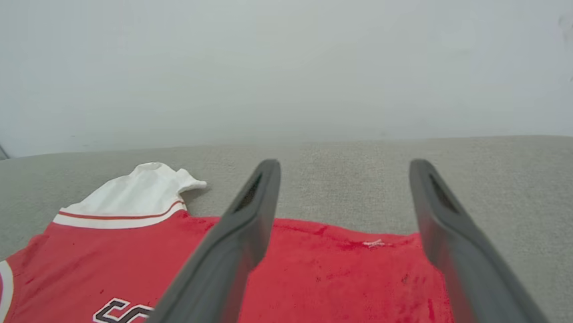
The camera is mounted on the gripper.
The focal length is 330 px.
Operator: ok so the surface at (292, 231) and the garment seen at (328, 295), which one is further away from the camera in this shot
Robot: The surface at (292, 231).
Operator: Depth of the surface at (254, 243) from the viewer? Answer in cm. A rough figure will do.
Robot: 9 cm.
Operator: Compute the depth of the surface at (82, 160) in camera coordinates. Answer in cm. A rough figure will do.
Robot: 60 cm.
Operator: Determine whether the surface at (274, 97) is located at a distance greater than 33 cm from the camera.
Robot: Yes.
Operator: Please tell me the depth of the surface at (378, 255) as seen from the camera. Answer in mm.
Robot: 274 mm.
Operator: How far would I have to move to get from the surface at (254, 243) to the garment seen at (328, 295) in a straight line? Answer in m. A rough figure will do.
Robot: 0.20 m.
